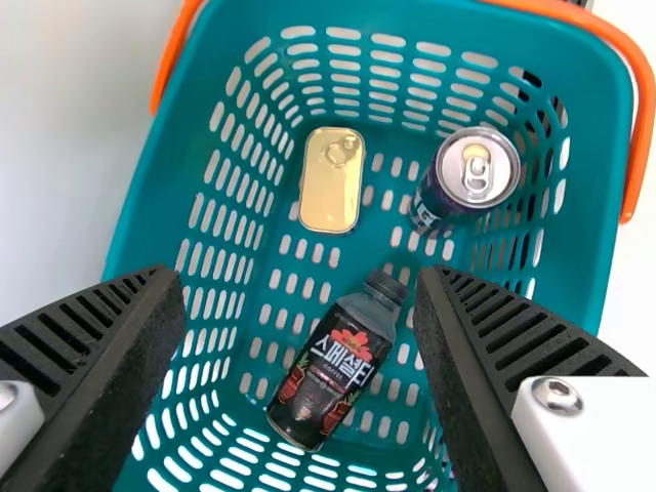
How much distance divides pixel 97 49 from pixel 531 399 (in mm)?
358

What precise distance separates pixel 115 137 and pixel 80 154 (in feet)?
0.092

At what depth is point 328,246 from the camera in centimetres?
41.7

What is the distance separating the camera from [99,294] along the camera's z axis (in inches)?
3.96

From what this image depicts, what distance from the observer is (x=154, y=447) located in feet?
0.926

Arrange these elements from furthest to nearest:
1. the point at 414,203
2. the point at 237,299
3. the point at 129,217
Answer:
the point at 237,299 > the point at 414,203 > the point at 129,217

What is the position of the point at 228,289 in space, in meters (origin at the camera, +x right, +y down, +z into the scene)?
(-0.089, 0.044, 0.356)

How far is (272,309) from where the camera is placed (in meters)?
0.415

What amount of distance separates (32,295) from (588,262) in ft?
1.179

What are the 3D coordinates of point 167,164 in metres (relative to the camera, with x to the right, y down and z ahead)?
(-0.096, -0.045, 0.239)

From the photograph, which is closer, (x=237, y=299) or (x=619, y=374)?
(x=619, y=374)

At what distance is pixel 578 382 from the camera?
0.216 feet

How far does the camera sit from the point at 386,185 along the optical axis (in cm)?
41.8

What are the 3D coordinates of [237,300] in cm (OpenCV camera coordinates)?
(-8.5, 5.8, 37.6)

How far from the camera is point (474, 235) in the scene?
15.02 inches

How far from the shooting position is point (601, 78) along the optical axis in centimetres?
22.8

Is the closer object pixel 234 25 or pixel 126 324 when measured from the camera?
pixel 126 324

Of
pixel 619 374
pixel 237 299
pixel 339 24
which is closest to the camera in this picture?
pixel 619 374

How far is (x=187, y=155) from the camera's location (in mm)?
256

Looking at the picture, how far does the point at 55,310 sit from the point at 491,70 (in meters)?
0.305

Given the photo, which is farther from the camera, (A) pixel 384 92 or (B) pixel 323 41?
(A) pixel 384 92

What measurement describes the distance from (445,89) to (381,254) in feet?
0.547

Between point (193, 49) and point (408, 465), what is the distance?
0.373 m
